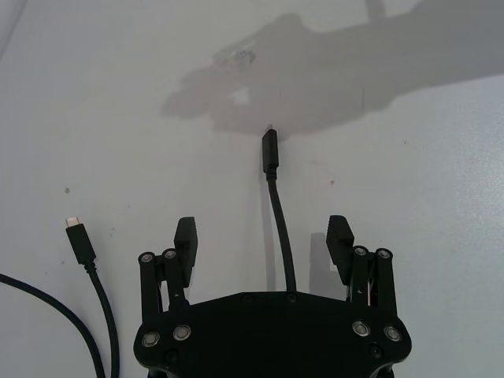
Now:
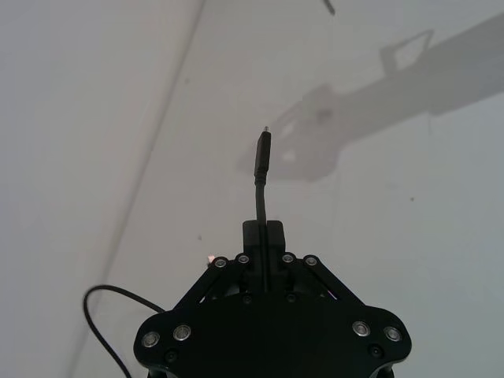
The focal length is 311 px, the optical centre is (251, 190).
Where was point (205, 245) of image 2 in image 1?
[94, 205]
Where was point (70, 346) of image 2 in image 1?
out of view
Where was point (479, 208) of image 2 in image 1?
[401, 202]
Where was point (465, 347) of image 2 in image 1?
hidden
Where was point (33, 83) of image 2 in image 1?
out of view
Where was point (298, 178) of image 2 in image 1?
[216, 140]
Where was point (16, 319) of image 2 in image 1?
out of view
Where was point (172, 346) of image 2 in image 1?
on the gripper
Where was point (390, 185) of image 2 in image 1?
[317, 165]
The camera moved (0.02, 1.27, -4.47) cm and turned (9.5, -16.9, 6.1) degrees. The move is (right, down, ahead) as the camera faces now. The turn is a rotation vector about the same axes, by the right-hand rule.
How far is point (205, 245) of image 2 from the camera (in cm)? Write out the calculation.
In image 1: (94, 205)
Lens distortion: small
Without the rotation = (94, 205) rotated by (-9.5, 16.9, -6.1) degrees = (199, 265)
Parallax in y = 265 - 245 = 20 px
Pixels from centre = 265 - 190 = 75 px
Depth = (focal length * move down - pixels from centre * move ahead) / parallax = (311 * 1.27 - 75 * (-4.47)) / 20 = (394.97 - (-335.25)) / 20 = 730.22 / 20 = 36.5 cm
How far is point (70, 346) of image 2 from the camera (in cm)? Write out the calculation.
In image 1: out of view, so can't triangulate
Estimated depth: about 41.4 cm
